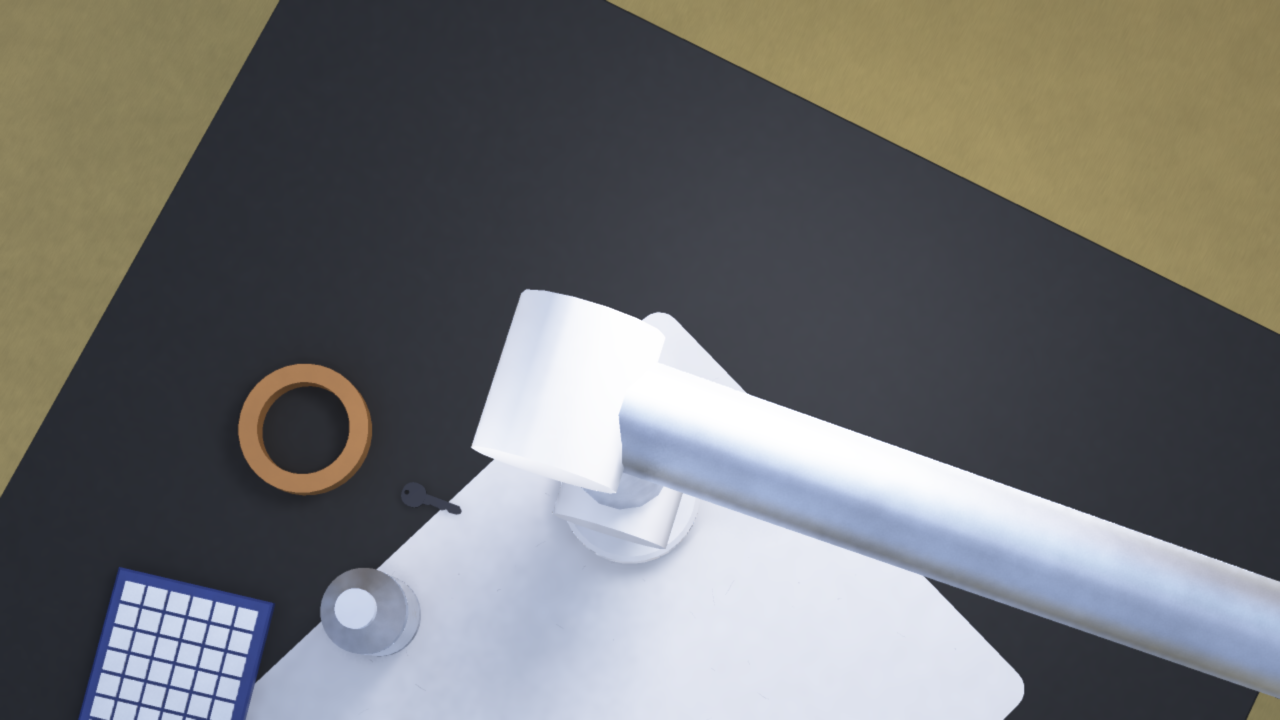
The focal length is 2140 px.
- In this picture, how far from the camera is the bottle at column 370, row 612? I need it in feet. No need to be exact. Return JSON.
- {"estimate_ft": 5}
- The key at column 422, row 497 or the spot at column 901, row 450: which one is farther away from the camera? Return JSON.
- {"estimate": "key at column 422, row 497"}
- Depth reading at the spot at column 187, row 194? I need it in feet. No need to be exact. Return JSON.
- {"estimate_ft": 6}
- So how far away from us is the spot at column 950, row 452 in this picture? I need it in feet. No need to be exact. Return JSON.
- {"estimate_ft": 6}
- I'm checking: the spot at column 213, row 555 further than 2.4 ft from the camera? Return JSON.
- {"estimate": true}
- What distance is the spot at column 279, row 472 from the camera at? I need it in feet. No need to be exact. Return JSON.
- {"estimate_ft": 6}
